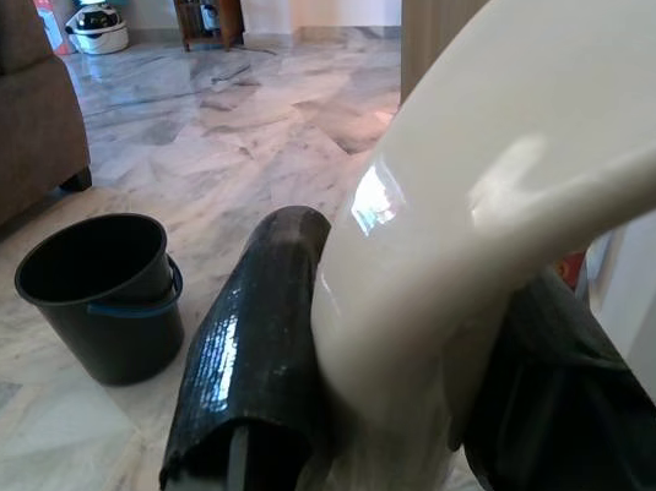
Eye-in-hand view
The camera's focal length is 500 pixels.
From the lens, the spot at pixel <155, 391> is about 100.2 centimetres away.
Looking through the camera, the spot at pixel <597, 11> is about 6.5 centimetres away.
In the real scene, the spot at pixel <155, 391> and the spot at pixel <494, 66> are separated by 104.9 centimetres, point to point.
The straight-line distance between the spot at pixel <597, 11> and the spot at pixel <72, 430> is 109.5 centimetres.
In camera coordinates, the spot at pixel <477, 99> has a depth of 7.5 centimetres.
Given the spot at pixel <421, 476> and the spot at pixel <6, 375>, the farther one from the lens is the spot at pixel <6, 375>.
